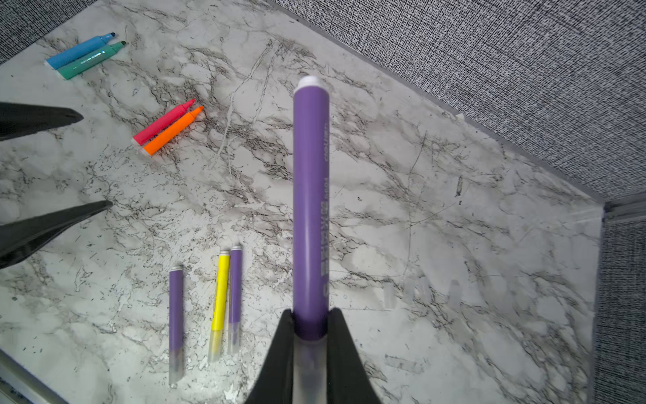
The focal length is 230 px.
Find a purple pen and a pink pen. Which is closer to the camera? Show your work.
Purple pen: at (176, 282), depth ≈ 31.6 cm
Pink pen: at (178, 111), depth ≈ 39.6 cm
Comparison: 31.6 < 39.6
Answer: purple pen
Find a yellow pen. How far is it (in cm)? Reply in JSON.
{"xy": [223, 260], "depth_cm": 33.2}
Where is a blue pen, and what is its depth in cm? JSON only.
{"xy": [93, 44], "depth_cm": 41.6}
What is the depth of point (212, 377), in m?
0.30
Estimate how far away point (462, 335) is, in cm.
35.9
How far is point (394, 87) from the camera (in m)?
0.50
